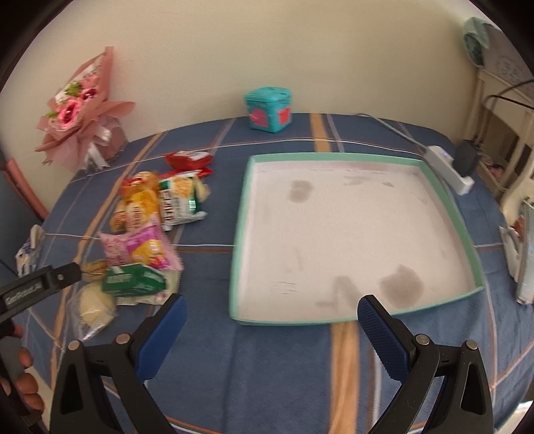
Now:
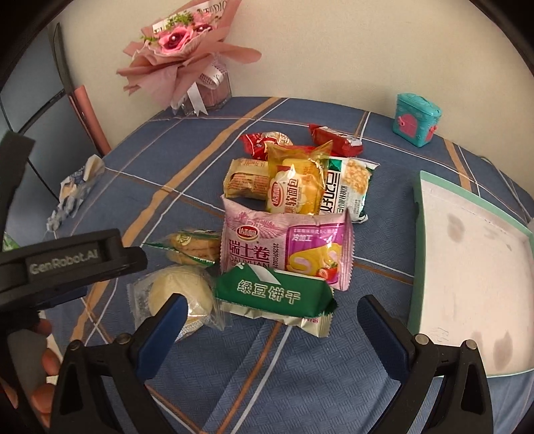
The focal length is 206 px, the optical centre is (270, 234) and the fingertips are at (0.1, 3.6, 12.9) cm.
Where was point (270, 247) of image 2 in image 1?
[121, 254]
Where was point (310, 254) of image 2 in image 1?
[139, 251]
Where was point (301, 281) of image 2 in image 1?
[132, 267]
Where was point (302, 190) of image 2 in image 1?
[143, 212]
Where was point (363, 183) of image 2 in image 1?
[187, 189]
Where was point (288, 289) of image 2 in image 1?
[126, 273]
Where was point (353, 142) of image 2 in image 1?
[196, 157]
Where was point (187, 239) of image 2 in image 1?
[89, 265]
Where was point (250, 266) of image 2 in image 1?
[112, 268]
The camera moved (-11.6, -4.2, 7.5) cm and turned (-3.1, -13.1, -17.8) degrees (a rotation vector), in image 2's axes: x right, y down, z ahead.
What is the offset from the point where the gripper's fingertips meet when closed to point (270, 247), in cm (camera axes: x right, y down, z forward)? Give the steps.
In image 1: (121, 254)
Lens distortion: too large to triangulate
Depth by eye ~ 13.9 cm
Right of the camera = (x - centre x) * depth / focal length = (270 - 270) * 13.9 / 206 = 0.0 cm
Down from the camera = (y - centre y) * depth / focal length = (247 - 234) * 13.9 / 206 = 0.9 cm
Offset = (right, down, depth) - fingertips = (0.0, 0.9, 13.9) - (0.1, 3.6, 12.9) = (-0.1, -2.7, 1.0) cm
Between the fingers? no
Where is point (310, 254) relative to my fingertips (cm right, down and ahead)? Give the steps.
In image 1: (139, 251)
Lens distortion: too large to triangulate
Depth by eye ~ 13.4 cm
Right of the camera = (x - centre x) * depth / focal length = (310 - 270) * 13.4 / 206 = 2.6 cm
Down from the camera = (y - centre y) * depth / focal length = (254 - 234) * 13.4 / 206 = 1.3 cm
Offset = (right, down, depth) - fingertips = (2.6, 1.3, 13.4) - (0.1, 3.6, 12.9) = (2.5, -2.3, 0.5) cm
Between the fingers? no
